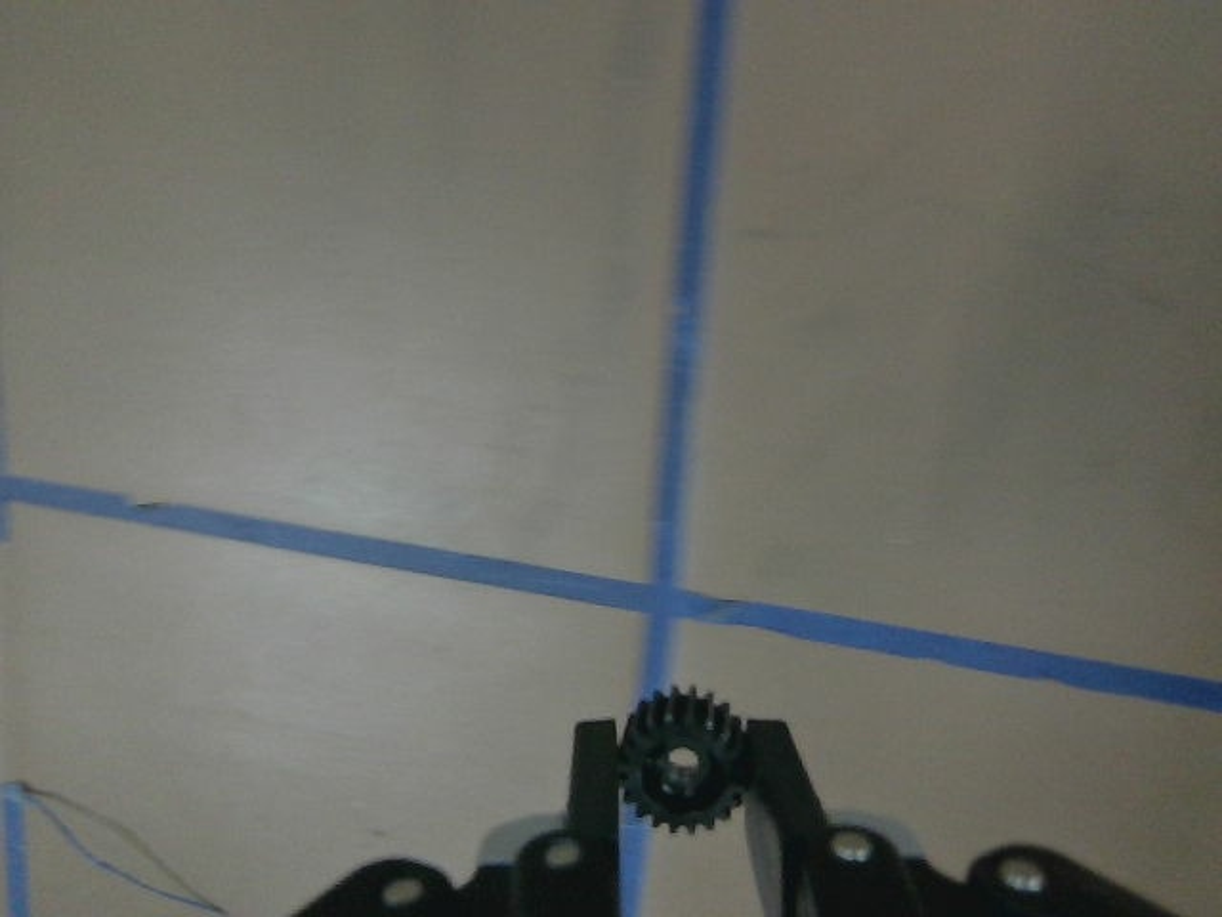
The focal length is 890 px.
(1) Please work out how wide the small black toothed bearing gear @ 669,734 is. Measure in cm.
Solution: 2.0 centimeters
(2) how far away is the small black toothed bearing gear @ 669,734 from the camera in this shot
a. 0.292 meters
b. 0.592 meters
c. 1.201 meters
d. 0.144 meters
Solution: d.
